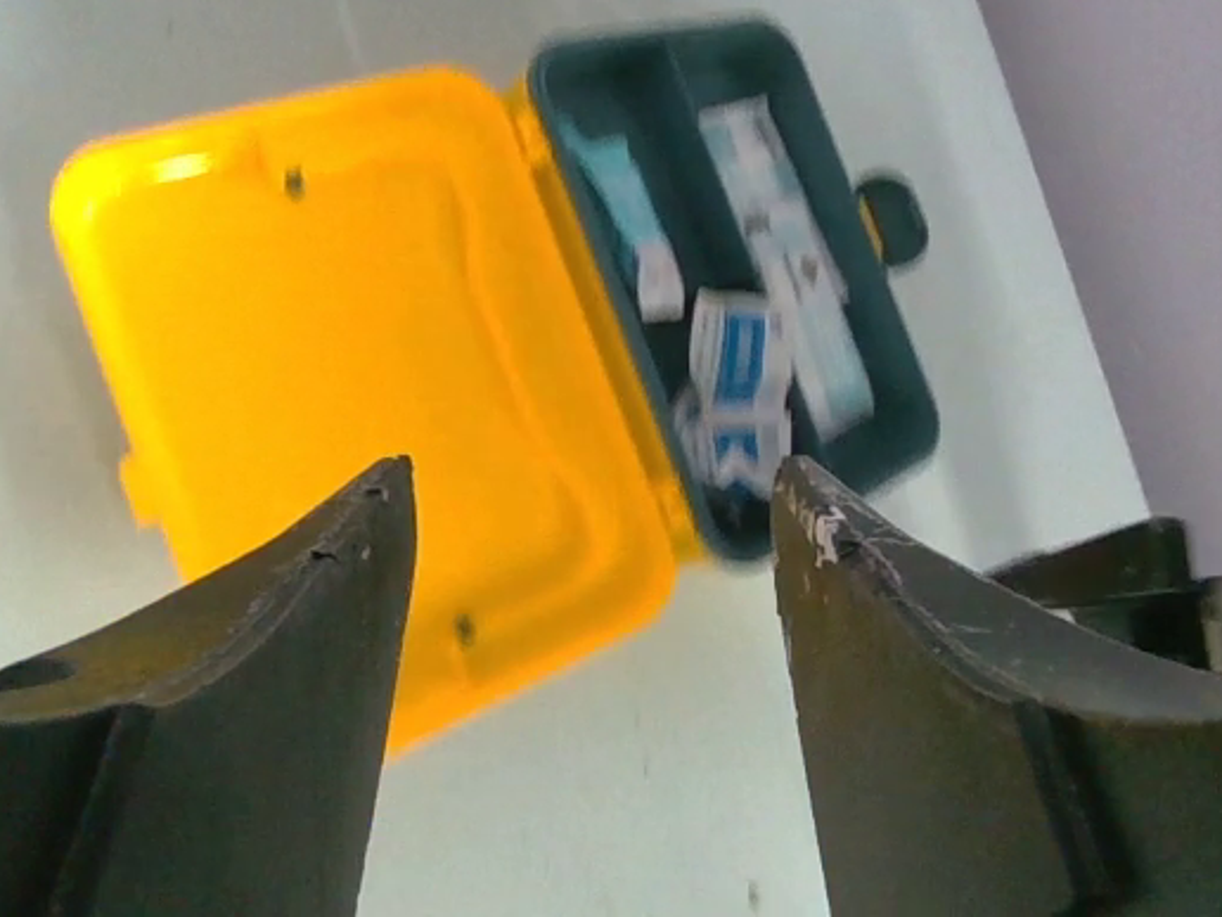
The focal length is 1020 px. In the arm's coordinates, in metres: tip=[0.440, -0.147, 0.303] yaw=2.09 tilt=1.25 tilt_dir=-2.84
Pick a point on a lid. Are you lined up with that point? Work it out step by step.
Lid: at (332, 311)
Spot straight below the gripper: (176, 602)
Offset right in the picture ≈ 0.026 m
Offset up in the picture ≈ 0.097 m
Picture right, in the arm's axes = (cos(yaw), sin(yaw)) = (cos(2.09), sin(2.09)) = (-0.496, 0.868)
Picture up, in the arm's axes = (-sin(yaw), cos(yaw)) = (-0.868, -0.496)
Move = offset right × picture right + offset up × picture up = 0.026 × (-0.496, 0.868) + 0.097 × (-0.868, -0.496) = (-0.097, -0.026) m
New position = tip + move = (0.440, -0.147) + (-0.097, -0.026) = (0.343, -0.173) m
Distance to move = √((-0.097)² + (-0.026)²) = 0.100 m
Lined up (within 0.02 m)? 0.100 ≥ 0.02, so no
